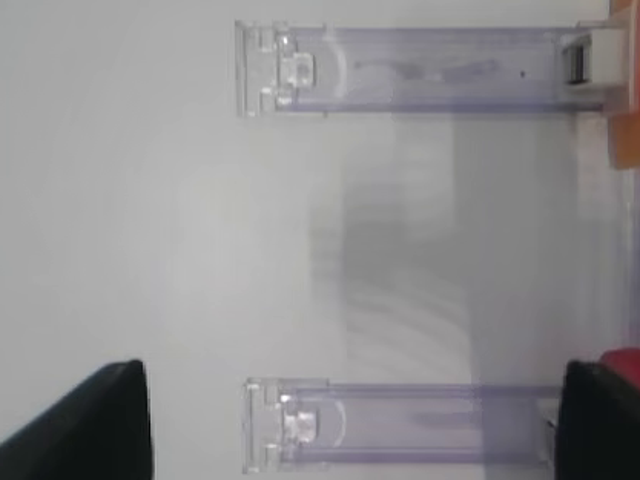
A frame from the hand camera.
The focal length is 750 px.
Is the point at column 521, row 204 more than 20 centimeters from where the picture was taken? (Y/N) Y.
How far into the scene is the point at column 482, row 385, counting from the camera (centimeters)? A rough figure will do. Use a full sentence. The distance from the camera to the point at column 482, row 385 is 33 centimeters.
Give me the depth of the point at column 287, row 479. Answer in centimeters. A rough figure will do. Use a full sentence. Relative to the camera, the point at column 287, row 479 sits at a depth of 33 centimeters.
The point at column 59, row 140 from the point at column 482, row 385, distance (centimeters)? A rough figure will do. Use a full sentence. The vector from the point at column 59, row 140 to the point at column 482, row 385 has a length of 21 centimeters.
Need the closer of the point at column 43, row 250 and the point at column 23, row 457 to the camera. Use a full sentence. Between the point at column 43, row 250 and the point at column 23, row 457, the one more in the foreground is the point at column 23, row 457.
